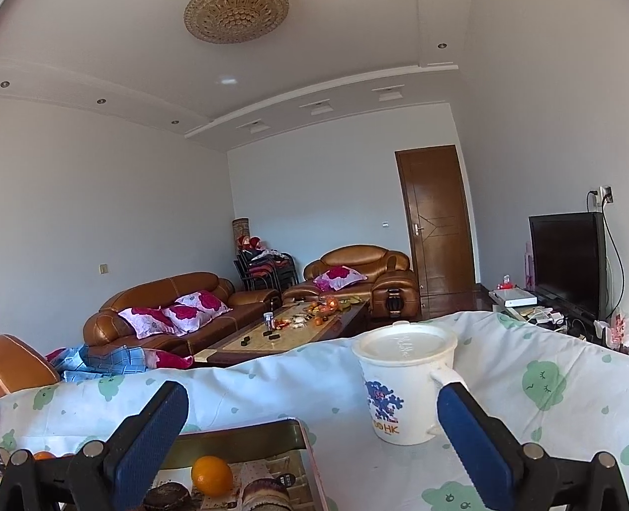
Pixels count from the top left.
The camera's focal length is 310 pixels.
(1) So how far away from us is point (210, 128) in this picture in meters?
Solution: Somewhere near 3.88 metres.
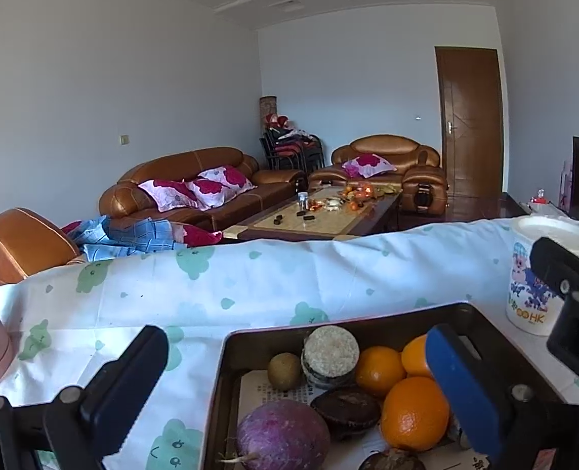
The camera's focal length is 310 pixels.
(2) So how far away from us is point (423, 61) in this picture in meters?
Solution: Somewhere near 3.46 metres.
